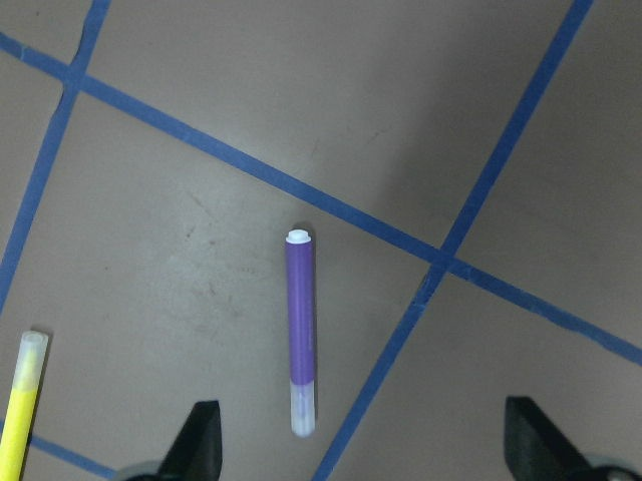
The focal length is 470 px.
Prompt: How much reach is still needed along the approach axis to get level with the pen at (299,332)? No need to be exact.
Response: 5in

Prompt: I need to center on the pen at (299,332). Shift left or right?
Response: left

